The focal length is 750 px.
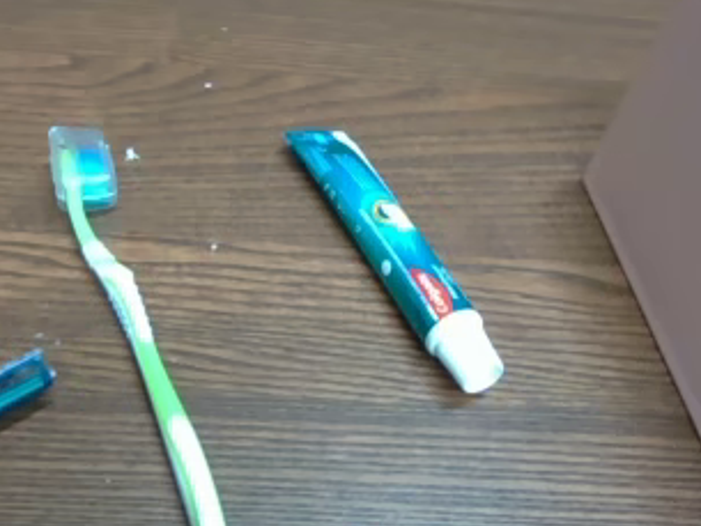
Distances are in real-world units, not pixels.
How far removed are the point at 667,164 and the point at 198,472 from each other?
0.207 meters

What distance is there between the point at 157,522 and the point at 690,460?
0.181 m

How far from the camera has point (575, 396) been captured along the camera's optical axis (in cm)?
27.1

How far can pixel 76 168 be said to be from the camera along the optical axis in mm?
290

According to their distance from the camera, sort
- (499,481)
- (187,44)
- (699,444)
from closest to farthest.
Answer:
(499,481)
(699,444)
(187,44)

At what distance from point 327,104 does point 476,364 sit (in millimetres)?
168

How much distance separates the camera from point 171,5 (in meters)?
0.409

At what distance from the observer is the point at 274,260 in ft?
0.960

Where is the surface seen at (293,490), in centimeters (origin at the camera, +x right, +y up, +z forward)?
(-1.8, -7.1, 22.8)

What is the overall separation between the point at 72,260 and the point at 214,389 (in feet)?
0.257

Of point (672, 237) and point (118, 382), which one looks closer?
point (118, 382)

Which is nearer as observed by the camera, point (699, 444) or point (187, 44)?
point (699, 444)

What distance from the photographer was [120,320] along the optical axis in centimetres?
26.0

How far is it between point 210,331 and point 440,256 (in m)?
0.102

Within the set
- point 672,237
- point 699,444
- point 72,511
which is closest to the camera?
point 72,511

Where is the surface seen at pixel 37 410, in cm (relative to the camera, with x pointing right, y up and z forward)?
(-10.1, -4.7, 23.2)

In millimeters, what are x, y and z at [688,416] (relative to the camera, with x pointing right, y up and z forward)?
(122, -56, 273)

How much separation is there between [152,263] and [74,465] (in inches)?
3.43

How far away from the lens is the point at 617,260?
325 mm

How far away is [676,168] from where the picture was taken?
0.289m

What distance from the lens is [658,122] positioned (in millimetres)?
300

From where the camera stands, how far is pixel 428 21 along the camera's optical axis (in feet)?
1.438

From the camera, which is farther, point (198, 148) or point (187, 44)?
point (187, 44)
